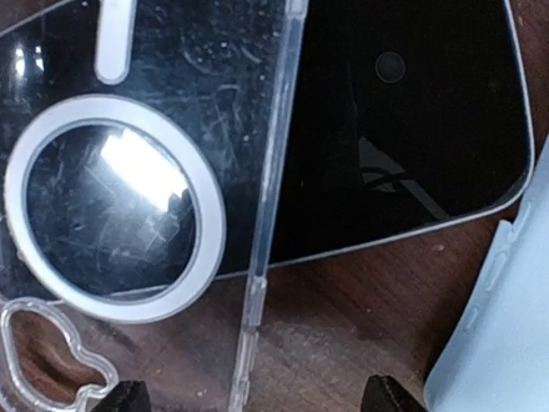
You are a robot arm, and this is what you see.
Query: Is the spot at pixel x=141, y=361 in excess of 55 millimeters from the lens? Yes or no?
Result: yes
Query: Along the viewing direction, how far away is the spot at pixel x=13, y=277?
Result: 107 millimeters
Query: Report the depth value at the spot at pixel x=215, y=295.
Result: 108 millimeters
